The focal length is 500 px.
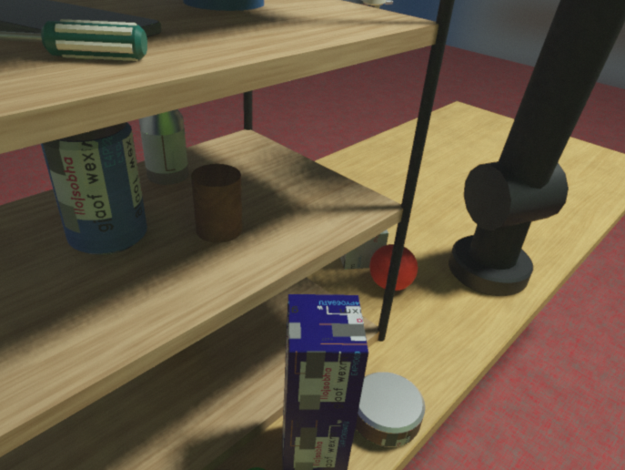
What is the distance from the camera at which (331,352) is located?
408 mm

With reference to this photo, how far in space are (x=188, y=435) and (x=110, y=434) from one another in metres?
0.09

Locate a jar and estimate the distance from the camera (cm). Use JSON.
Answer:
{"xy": [97, 189], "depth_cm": 42.9}

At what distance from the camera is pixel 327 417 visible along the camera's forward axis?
0.46m

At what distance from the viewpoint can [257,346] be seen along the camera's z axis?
65.5cm

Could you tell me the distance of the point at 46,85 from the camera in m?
0.27

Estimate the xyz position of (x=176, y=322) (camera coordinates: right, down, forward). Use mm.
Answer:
(-112, 72, 406)

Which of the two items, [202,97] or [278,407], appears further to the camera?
[278,407]

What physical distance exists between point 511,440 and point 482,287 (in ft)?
2.63

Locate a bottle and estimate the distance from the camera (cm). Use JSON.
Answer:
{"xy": [165, 148], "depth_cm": 56.5}

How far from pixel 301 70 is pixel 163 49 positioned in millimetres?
98

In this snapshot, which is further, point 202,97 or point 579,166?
point 579,166

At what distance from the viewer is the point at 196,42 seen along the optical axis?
1.198 ft

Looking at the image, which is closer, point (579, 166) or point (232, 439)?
point (232, 439)

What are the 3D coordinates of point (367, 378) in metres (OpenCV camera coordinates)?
(0.066, 0.174, 0.601)

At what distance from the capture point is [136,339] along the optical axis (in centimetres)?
38.8

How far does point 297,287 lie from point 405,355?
0.19 metres

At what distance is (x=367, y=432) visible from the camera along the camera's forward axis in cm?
56.1

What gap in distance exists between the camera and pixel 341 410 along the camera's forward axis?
452 mm
